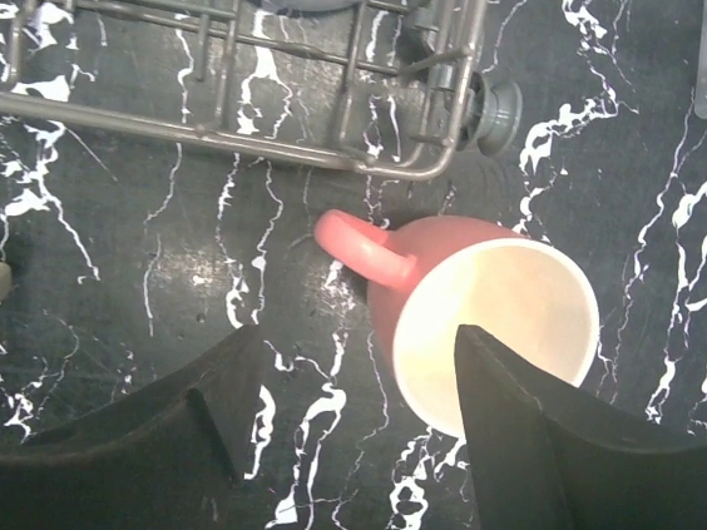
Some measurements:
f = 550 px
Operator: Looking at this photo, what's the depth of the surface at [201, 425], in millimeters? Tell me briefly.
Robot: In camera coordinates, the surface at [201, 425] has a depth of 92 mm.
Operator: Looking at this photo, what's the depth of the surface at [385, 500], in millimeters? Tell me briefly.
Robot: In camera coordinates, the surface at [385, 500] has a depth of 337 mm.
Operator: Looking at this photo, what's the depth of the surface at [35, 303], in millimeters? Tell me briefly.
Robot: In camera coordinates, the surface at [35, 303] has a depth of 271 mm.
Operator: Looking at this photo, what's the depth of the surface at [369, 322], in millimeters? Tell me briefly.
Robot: In camera coordinates, the surface at [369, 322] has a depth of 304 mm.
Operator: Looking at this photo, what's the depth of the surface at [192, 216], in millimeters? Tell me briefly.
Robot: In camera coordinates, the surface at [192, 216] has a depth of 273 mm.
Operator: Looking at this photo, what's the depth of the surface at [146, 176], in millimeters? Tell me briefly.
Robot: In camera coordinates, the surface at [146, 176] has a depth of 265 mm.
